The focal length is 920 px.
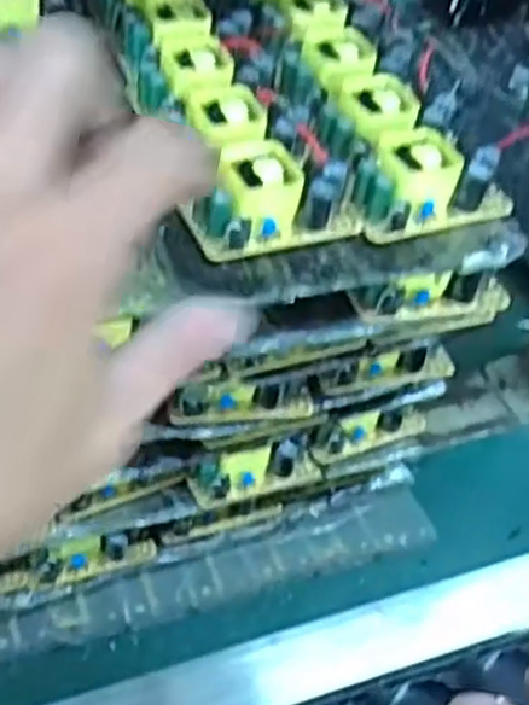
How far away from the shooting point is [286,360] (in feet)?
1.29

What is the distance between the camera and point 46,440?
208 millimetres

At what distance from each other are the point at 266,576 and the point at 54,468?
0.885 feet

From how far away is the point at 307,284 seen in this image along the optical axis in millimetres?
341

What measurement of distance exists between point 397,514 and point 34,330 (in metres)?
0.33

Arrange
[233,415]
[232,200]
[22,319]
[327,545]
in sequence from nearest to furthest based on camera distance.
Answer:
[22,319] < [232,200] < [233,415] < [327,545]

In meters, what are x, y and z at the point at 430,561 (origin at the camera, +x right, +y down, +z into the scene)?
(0.088, 0.112, 0.497)

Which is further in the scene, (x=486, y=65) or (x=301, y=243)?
(x=486, y=65)

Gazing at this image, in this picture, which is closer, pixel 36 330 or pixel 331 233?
pixel 36 330

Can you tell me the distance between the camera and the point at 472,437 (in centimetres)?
55.1

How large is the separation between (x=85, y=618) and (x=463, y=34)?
2.054ft

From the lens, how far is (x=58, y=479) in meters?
0.21

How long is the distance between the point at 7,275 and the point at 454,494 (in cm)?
37.9

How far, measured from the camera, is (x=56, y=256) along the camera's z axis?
0.669 ft

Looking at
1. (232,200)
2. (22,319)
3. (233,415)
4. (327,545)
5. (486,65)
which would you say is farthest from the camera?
(486,65)

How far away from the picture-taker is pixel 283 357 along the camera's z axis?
1.285ft

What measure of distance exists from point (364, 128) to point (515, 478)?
24.8 cm

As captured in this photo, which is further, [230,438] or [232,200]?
[230,438]

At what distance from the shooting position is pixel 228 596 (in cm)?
45.1

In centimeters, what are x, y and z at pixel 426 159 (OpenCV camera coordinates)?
(6.1, -7.3, 36.3)

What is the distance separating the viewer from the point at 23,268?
0.660ft

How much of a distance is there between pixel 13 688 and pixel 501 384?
332mm

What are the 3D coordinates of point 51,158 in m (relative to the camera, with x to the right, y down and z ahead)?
(-0.052, -0.047, 0.224)
